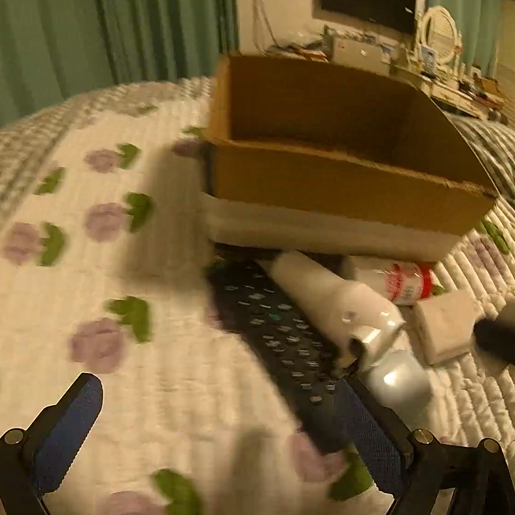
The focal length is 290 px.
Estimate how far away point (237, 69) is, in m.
0.221
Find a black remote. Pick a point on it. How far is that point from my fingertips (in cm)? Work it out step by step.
Where the fingertips would meet: at (217, 370), depth: about 13.1 cm
Black remote: at (298, 358), depth: about 16.5 cm
Forward = object depth - fingertip depth = 16.5 - 13.1 = 3.4 cm
Right of the fingertips: about 4.9 cm
Down from the fingertips: about 0.3 cm
Total distance = sqrt(forward^2 + right^2 + down^2) = sqrt(3.4^2 + 4.9^2 + 0.3^2) = 6.0 cm
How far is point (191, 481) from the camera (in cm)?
13.1
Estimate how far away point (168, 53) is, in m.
1.443
